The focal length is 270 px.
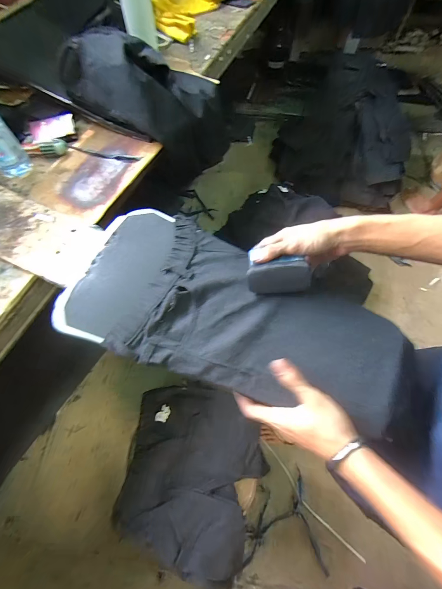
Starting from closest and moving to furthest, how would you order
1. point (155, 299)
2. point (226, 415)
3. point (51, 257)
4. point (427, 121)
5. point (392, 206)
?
1. point (155, 299)
2. point (51, 257)
3. point (226, 415)
4. point (392, 206)
5. point (427, 121)

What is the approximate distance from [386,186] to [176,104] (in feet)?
4.208

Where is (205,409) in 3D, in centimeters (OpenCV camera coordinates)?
(-4.7, 32.1, 78.4)

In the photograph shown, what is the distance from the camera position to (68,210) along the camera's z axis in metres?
0.510

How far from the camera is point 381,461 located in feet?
1.051

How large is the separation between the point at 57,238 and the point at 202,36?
776 mm

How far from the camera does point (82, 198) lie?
0.524 m

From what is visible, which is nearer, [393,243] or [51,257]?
[393,243]

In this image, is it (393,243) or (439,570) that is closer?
(439,570)

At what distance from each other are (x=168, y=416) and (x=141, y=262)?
1.624ft

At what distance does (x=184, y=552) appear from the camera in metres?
0.653

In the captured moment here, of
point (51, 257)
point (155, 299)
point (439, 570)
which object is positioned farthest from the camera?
point (51, 257)

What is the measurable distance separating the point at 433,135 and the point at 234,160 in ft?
4.267

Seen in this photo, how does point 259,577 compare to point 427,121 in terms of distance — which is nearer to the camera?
point 259,577

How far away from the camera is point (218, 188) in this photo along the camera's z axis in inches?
59.32

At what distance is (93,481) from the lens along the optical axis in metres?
1.043

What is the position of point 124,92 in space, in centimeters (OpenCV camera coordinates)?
(-20.0, -41.7, 51.7)

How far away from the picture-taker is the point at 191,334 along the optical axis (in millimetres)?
407

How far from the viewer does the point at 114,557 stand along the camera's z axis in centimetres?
96.4

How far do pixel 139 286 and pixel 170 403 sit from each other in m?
0.471

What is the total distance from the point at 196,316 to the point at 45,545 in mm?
1161

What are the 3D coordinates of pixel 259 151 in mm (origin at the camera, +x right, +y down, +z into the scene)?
(239, -906, 1633)

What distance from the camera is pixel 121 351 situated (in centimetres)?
39.2
